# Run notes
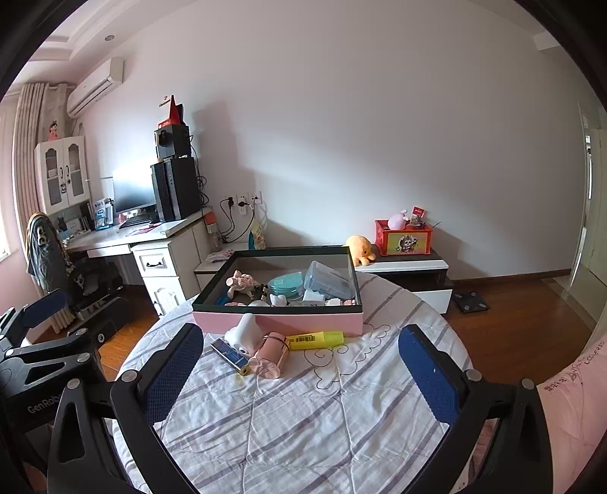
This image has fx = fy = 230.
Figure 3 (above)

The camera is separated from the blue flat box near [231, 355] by 0.31 m.
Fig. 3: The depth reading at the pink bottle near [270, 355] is 0.28 m.
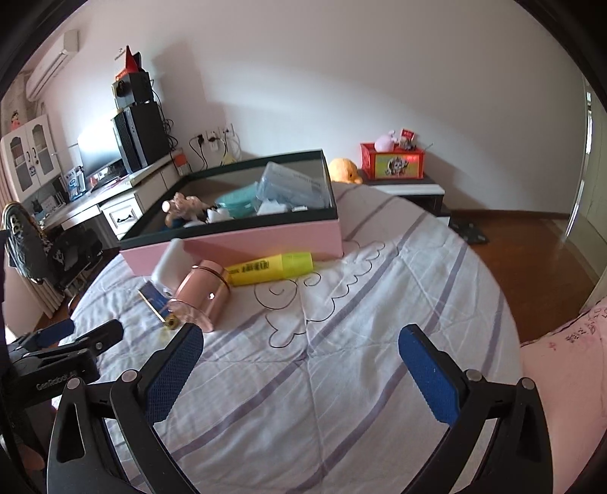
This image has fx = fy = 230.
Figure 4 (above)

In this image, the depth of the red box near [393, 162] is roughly 1.08 m.
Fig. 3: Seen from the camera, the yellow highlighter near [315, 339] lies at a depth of 0.33 m.
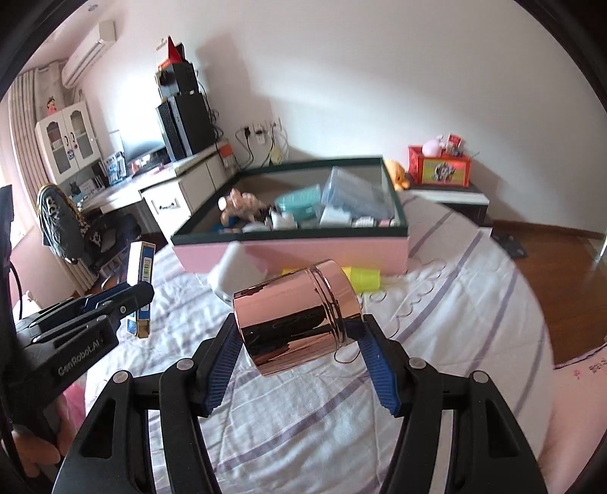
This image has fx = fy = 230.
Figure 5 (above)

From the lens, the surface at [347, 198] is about 0.27 m away.
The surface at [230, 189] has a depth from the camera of 0.41 m.
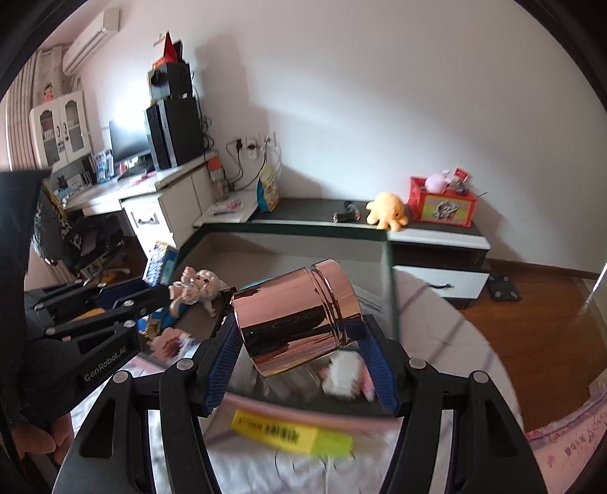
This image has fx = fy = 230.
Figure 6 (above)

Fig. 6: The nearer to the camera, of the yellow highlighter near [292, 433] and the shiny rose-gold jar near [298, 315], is the shiny rose-gold jar.
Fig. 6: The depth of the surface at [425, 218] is 1.00 m.
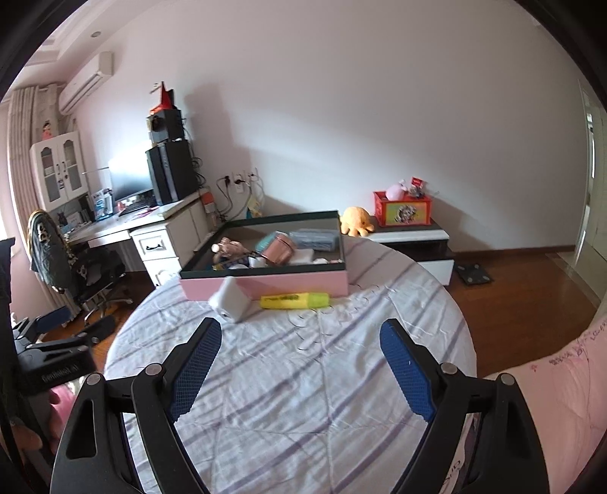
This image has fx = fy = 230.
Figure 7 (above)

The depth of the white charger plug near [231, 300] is 0.32 m.
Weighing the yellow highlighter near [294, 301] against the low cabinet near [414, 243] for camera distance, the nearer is the yellow highlighter.
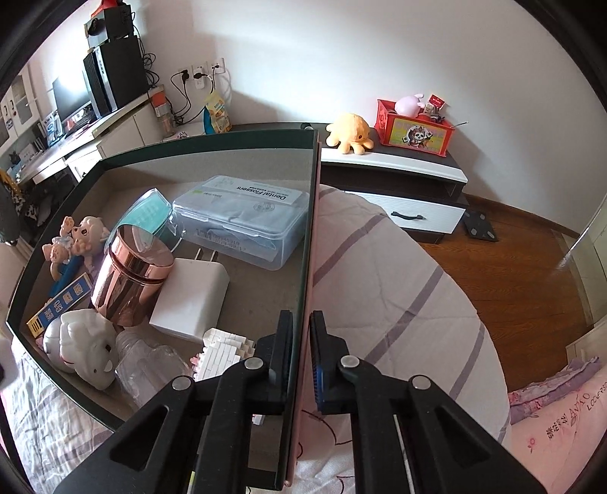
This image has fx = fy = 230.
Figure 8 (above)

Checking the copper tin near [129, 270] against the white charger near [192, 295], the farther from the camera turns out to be the white charger.
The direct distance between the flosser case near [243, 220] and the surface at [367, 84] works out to 1.09 m.
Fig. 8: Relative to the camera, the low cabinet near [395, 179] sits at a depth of 0.90 m.
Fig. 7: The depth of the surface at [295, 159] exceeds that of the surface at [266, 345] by 1.08 m.
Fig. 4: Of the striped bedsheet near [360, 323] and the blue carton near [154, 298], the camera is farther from the blue carton.
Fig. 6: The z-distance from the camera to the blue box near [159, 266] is 0.18 m.
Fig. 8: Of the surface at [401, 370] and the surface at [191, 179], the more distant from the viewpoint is the surface at [191, 179].
